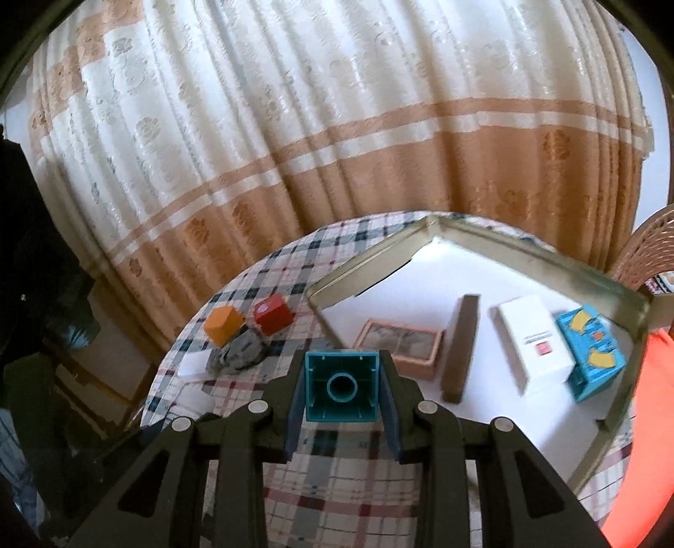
- width across the red block at (272, 315): 4 cm
- camera-to-red block at (272, 315) distance: 31 cm
- the orange cube at (223, 322) camera depth: 31 cm
